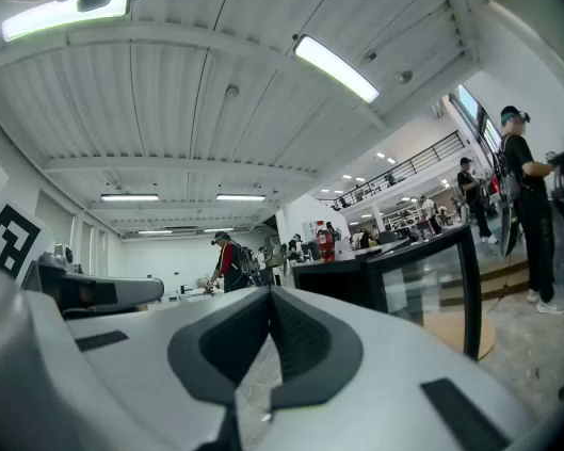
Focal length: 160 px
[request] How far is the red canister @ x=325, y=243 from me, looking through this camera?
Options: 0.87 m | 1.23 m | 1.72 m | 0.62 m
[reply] 0.62 m
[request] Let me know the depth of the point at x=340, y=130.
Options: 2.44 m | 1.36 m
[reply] 2.44 m
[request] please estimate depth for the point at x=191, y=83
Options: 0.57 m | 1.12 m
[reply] 1.12 m
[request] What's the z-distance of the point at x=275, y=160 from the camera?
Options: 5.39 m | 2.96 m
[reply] 2.96 m
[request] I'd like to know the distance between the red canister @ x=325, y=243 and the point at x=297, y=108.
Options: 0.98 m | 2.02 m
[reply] 2.02 m
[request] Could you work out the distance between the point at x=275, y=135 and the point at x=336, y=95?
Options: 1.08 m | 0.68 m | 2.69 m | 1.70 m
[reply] 1.08 m
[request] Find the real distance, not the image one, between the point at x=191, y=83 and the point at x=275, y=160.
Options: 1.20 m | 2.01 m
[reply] 2.01 m
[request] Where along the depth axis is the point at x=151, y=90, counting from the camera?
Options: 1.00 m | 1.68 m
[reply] 1.00 m
